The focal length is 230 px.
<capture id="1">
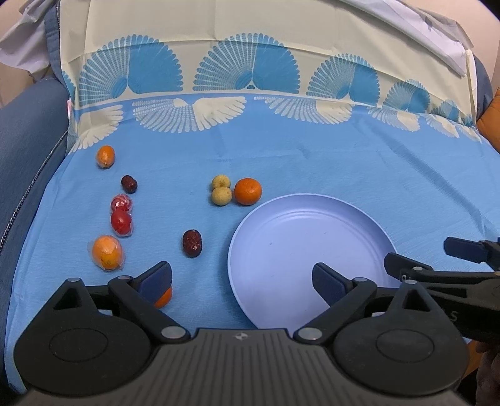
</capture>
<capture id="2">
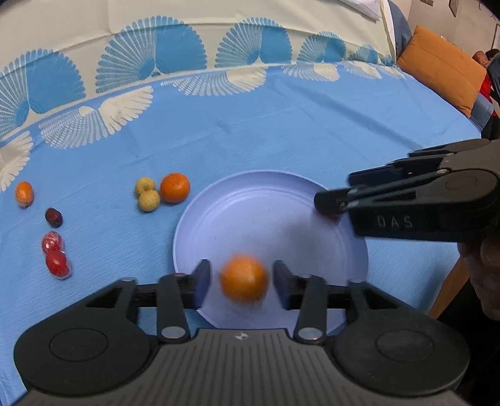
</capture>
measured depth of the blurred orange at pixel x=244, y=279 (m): 0.140
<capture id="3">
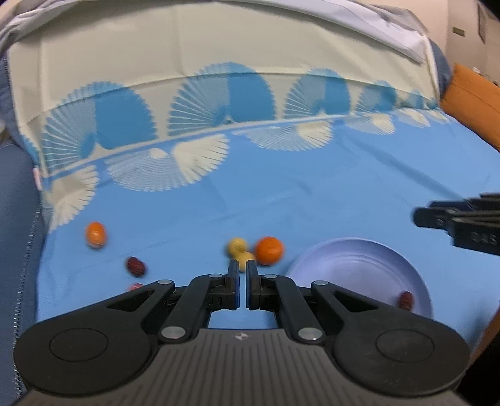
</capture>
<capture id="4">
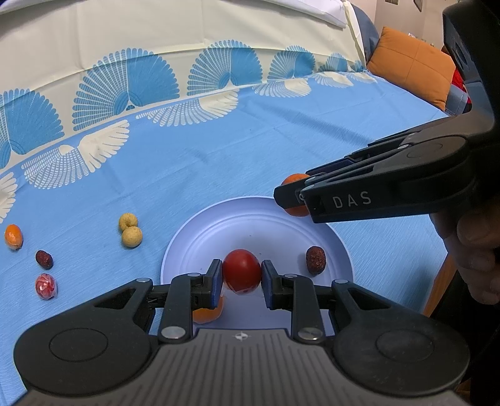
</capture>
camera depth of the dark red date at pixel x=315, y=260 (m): 0.240
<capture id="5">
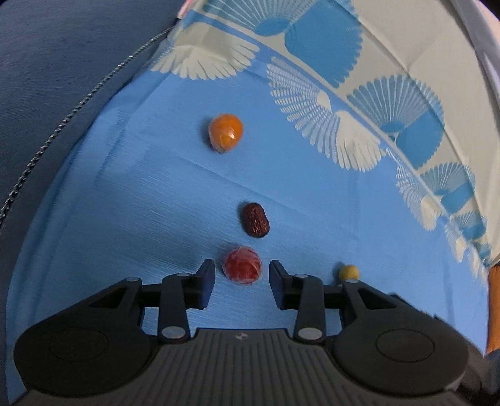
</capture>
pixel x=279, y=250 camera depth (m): 0.238
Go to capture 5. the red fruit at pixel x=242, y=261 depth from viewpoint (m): 0.188
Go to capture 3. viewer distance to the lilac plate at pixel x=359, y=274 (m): 0.274
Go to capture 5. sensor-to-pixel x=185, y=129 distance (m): 0.240
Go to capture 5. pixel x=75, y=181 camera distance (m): 0.165
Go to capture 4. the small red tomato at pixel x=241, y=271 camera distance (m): 0.141
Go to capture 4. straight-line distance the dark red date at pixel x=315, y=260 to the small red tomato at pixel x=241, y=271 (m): 0.128
